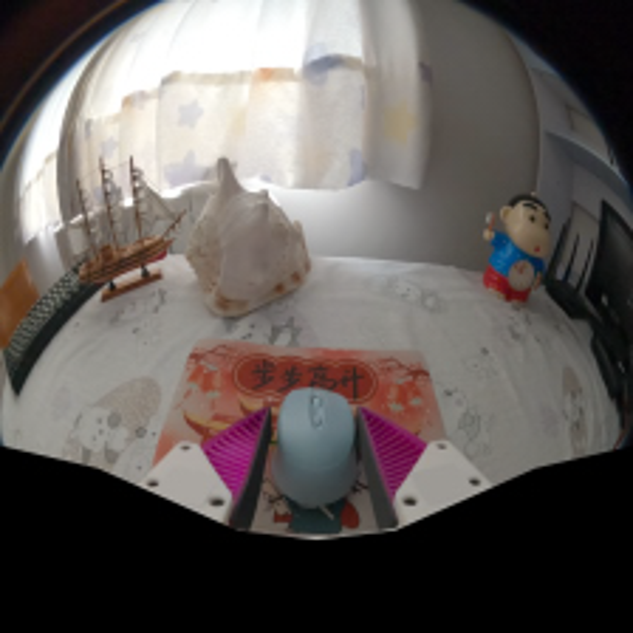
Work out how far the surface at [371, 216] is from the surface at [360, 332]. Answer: approx. 43 centimeters
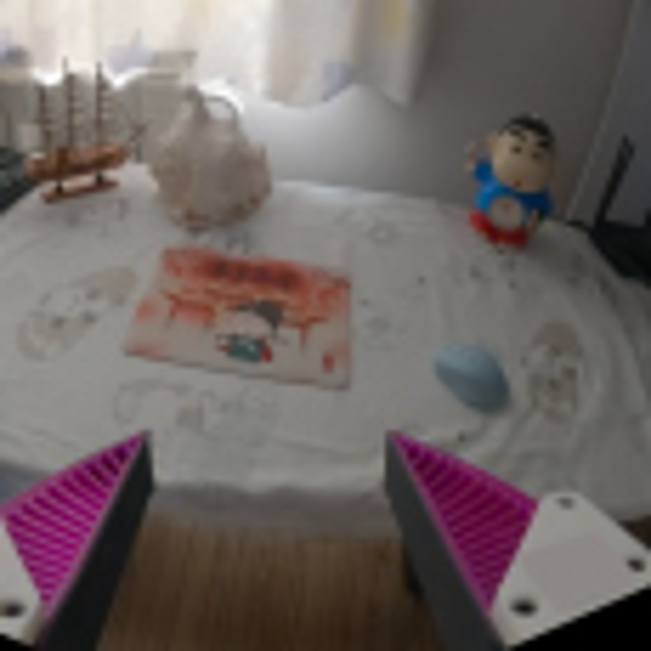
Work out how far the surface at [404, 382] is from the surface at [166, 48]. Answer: approx. 82 centimeters
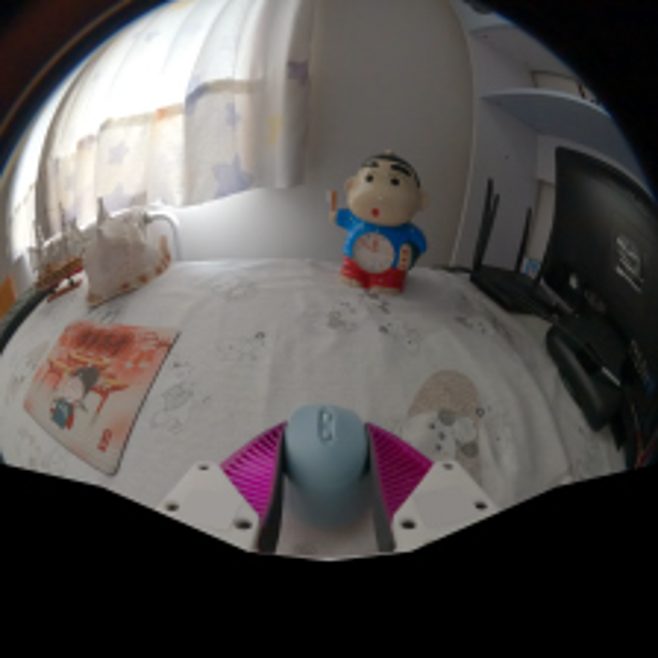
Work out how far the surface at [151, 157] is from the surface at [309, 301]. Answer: approx. 67 centimeters
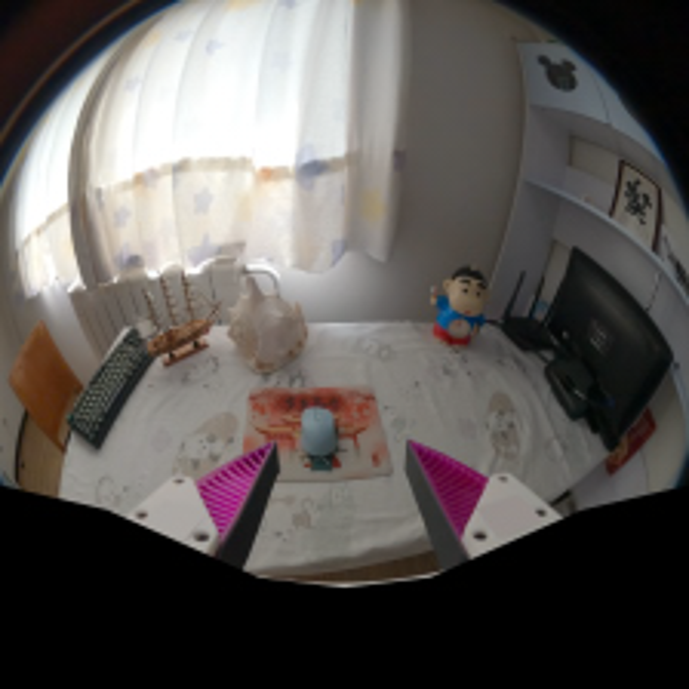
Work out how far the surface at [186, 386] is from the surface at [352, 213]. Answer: approx. 66 centimeters
